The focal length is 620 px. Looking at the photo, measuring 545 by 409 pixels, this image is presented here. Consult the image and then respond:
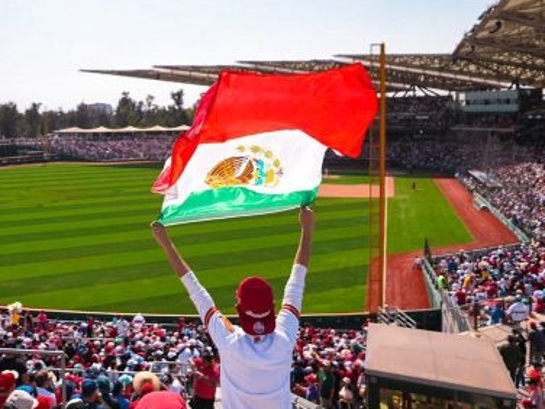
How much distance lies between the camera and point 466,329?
15.7 metres

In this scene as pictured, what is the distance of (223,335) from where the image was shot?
3.39m

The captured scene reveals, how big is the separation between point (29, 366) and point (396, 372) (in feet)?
19.2

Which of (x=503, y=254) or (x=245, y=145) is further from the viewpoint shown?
(x=503, y=254)

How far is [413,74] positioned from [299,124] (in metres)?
59.3

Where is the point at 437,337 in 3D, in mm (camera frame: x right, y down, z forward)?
(1374, 1122, 5863)

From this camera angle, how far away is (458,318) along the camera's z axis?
16217 mm

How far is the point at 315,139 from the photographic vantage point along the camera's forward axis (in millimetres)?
7118

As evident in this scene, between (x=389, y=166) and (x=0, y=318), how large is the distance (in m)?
57.4

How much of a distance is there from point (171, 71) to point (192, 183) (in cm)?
5818

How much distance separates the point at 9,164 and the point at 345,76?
67608 mm

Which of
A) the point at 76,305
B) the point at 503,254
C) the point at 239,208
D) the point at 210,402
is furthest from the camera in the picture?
the point at 503,254

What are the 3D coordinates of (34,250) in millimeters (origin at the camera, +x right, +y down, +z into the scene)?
(-10949, 2143, 27408)

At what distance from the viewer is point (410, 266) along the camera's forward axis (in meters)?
27.1

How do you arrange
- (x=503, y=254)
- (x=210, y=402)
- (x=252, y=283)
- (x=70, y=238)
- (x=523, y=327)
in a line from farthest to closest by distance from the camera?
1. (x=70, y=238)
2. (x=503, y=254)
3. (x=523, y=327)
4. (x=210, y=402)
5. (x=252, y=283)

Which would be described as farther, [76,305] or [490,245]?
[490,245]

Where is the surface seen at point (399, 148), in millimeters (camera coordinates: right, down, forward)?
(14054, -6614, 74102)

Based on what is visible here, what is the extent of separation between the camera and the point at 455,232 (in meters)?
34.0

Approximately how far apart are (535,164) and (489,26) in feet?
47.3

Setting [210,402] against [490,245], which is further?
[490,245]

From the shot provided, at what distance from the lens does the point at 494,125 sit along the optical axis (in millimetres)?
69385

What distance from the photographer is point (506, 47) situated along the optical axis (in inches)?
1698

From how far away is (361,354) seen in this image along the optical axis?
14226 mm
